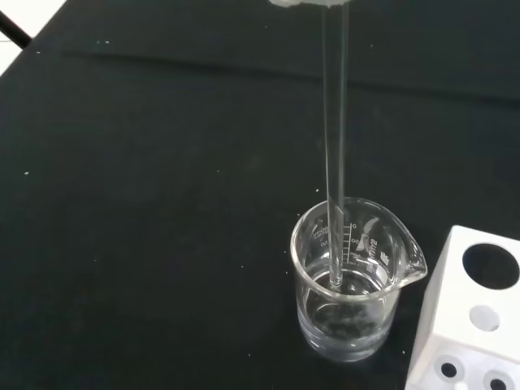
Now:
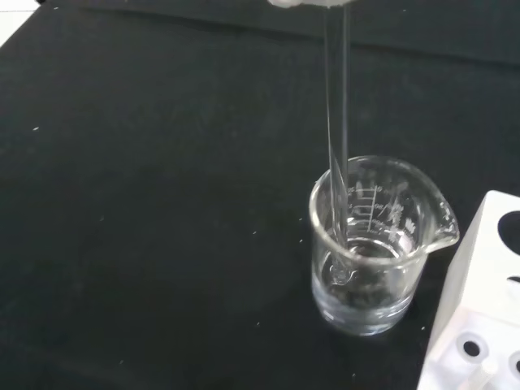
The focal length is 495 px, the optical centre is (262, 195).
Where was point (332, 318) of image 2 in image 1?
[318, 346]
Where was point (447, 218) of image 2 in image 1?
[415, 254]
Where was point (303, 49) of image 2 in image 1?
[280, 86]
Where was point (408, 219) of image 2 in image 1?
[382, 253]
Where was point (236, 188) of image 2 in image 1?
[223, 224]
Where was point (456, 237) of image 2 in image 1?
[424, 271]
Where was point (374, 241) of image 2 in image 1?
[353, 272]
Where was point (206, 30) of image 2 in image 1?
[187, 70]
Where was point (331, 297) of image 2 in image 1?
[316, 329]
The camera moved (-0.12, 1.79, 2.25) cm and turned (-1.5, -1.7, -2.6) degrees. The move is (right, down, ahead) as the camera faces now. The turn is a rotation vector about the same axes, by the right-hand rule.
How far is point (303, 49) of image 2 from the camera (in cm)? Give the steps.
In image 1: (280, 86)
Lens distortion: small
Without the rotation = (280, 86) rotated by (1.5, 1.7, 2.6) degrees = (300, 73)
Parallax in y = 73 − 49 = 24 px
Pixels from centre = 73 − 195 = -122 px
Depth = (focal length × move down − pixels from centre × move ahead) ÷ parallax = (495 × 1.79 − (-122) × 2.25) ÷ 24 = (886.05 − (-274.5)) ÷ 24 = 1160.55 ÷ 24 = 48.4 cm
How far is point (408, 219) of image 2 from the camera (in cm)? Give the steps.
In image 1: (382, 253)
Lens distortion: small
Without the rotation = (382, 253) rotated by (1.5, 1.7, 2.6) degrees = (395, 246)
Parallax in y = 246 − 219 = 27 px
Pixels from centre = 246 − 195 = 51 px
Depth = (focal length × move down − pixels from centre × move ahead) ÷ parallax = (495 × 1.79 − 51 × 2.25) ÷ 27 = (886.05 − 114.75) ÷ 27 = 771.3 ÷ 27 = 28.6 cm
